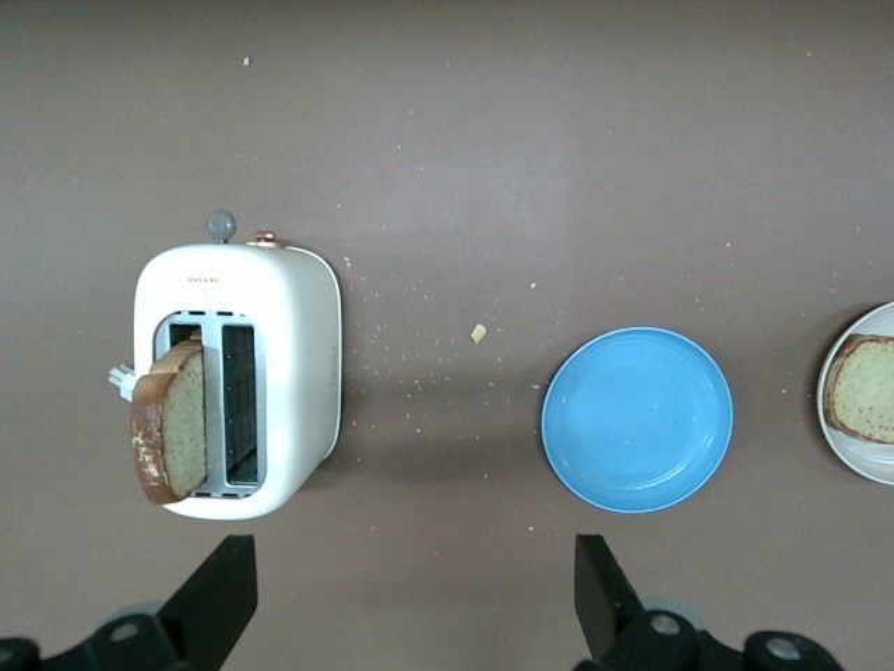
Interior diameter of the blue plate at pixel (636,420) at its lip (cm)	19
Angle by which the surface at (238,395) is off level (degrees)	89
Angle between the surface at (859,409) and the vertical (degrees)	87
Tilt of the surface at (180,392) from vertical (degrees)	4
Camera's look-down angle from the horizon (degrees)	83
